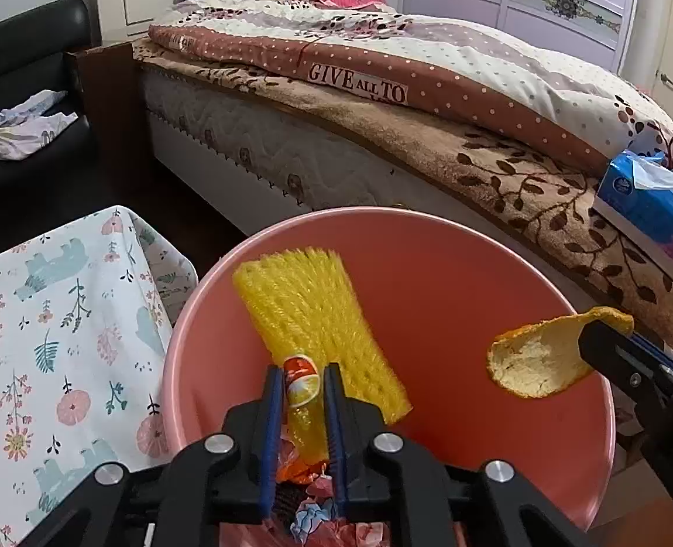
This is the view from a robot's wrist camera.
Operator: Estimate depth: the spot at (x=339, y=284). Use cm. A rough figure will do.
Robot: 15 cm
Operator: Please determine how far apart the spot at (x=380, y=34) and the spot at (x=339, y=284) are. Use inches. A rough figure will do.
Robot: 24 in
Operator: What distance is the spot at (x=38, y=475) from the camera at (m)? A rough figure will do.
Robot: 0.11 m
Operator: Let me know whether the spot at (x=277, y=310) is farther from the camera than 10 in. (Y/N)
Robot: N
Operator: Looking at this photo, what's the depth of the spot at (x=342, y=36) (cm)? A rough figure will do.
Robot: 58 cm
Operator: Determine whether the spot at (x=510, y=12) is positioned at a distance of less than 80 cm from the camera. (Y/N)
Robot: N
